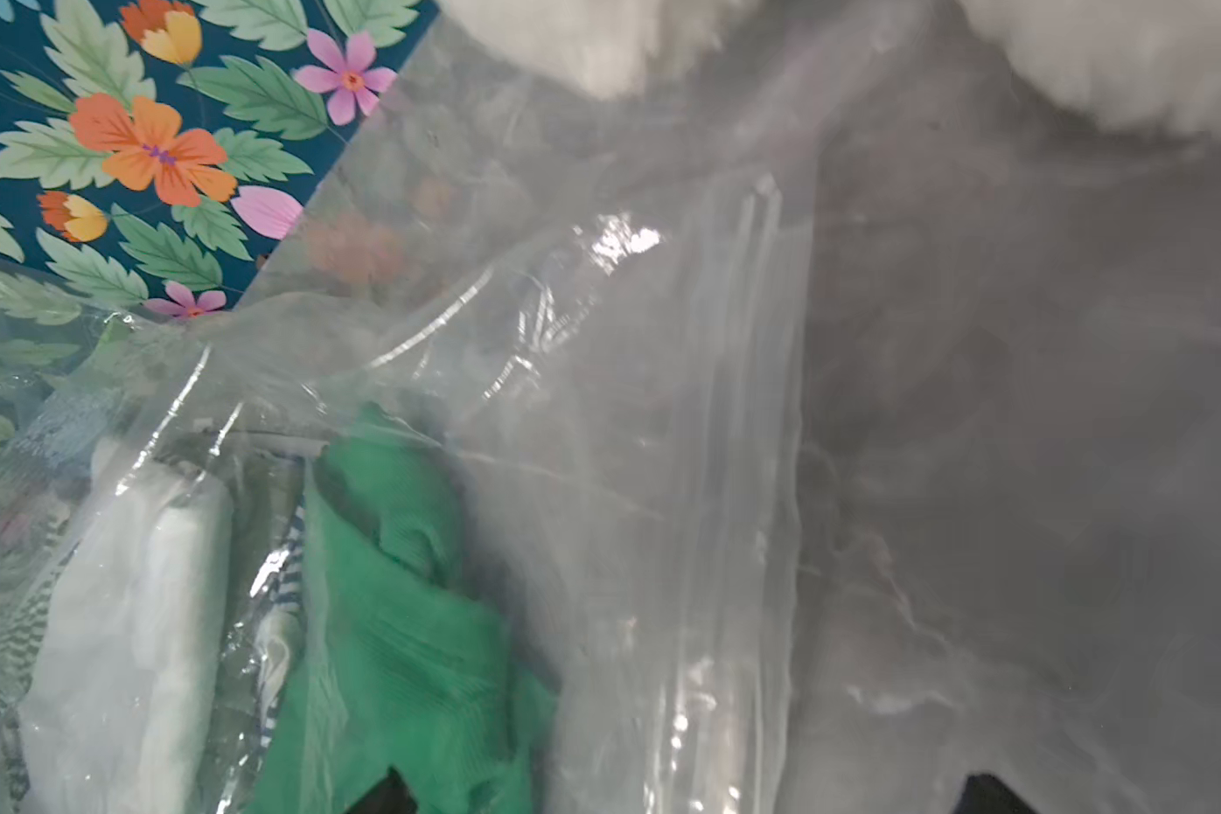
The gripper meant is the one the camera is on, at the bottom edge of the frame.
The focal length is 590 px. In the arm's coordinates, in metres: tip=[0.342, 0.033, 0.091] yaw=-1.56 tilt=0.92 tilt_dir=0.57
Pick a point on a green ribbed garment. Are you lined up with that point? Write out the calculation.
Green ribbed garment: at (408, 692)
Going straight down, the gripper lands at: (829, 753)
Offset right in the picture ≈ -0.144 m
Offset up in the picture ≈ 0.010 m
Picture right, in the arm's axes = (cos(yaw), sin(yaw)) = (cos(-1.56), sin(-1.56)) = (0.011, -1.000)
Picture up, in the arm's axes = (-sin(yaw), cos(yaw)) = (1.000, 0.011)
Move = offset right × picture right + offset up × picture up = -0.144 × (0.011, -1.000) + 0.010 × (1.000, 0.011) = (0.008, 0.144) m
New position = tip + move = (0.342, 0.033) + (0.008, 0.144) = (0.350, 0.177) m
Distance to move = √(0.008² + 0.144²) = 0.144 m
Lined up (within 0.02 m)? 0.144 ≥ 0.02, so no
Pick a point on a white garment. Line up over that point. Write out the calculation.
White garment: at (116, 707)
Going straight down, the gripper lands at: (829, 753)
Offset right in the picture ≈ -0.332 m
Offset up in the picture ≈ -0.002 m
Picture right, in the arm's axes = (cos(yaw), sin(yaw)) = (cos(-1.56), sin(-1.56)) = (0.011, -1.000)
Picture up, in the arm's axes = (-sin(yaw), cos(yaw)) = (1.000, 0.011)
Move = offset right × picture right + offset up × picture up = -0.332 × (0.011, -1.000) + (-0.002) × (1.000, 0.011) = (-0.006, 0.332) m
New position = tip + move = (0.342, 0.033) + (-0.006, 0.332) = (0.336, 0.365) m
Distance to move = √((-0.006)² + 0.332²) = 0.332 m
Lined up already (within 0.02 m)? 0.332 ≥ 0.02, so no
